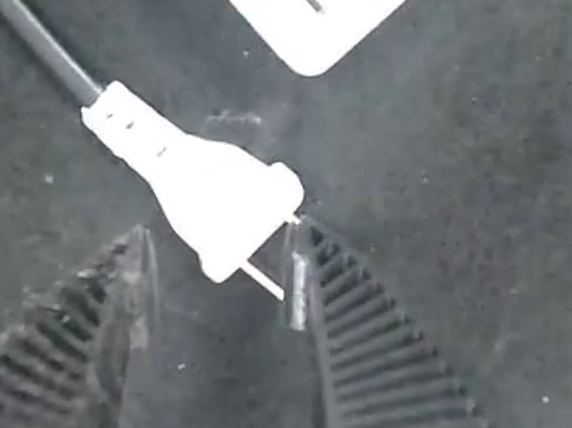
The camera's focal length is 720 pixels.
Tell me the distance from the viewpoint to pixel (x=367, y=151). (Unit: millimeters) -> 142 mm
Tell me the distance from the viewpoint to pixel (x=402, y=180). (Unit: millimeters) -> 147 mm
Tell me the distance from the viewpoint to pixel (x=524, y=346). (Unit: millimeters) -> 169 mm
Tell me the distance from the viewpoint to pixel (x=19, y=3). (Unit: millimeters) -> 117 mm
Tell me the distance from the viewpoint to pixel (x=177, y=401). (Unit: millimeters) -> 154 mm
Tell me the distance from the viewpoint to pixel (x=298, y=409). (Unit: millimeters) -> 162 mm
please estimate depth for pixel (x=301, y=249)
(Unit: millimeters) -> 119 mm
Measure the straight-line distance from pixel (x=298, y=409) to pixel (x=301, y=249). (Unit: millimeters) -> 56 mm
